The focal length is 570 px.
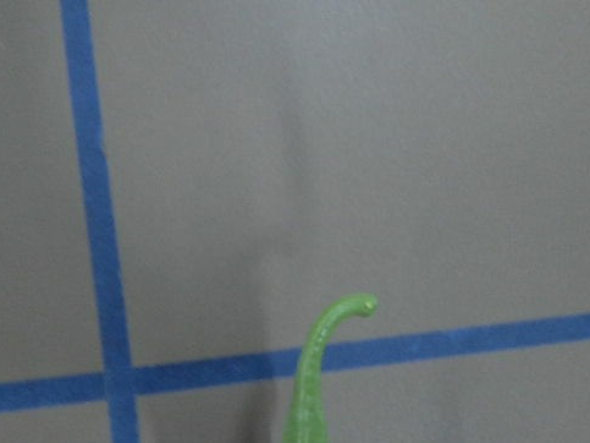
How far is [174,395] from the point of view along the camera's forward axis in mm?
200

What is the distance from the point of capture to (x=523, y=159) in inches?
8.87

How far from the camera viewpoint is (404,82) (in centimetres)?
22.1

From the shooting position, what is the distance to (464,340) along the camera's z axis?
8.53 inches

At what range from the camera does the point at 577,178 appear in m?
0.228

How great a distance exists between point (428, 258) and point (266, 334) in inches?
2.64

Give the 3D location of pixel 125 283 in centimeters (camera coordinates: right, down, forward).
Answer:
(-6.1, 2.2, 20.0)

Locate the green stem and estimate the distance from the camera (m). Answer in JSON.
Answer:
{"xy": [314, 397], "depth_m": 0.161}

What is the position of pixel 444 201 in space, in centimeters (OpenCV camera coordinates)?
(5.7, -0.8, 21.9)

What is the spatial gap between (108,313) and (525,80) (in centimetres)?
18.2

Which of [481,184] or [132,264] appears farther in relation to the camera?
[481,184]

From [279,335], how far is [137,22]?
12.6 cm

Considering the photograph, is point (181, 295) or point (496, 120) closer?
point (181, 295)

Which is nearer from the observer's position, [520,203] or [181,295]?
[181,295]

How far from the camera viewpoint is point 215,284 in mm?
205

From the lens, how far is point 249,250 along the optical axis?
8.16 inches

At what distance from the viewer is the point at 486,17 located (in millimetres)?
227

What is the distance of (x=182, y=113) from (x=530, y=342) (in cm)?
15.7
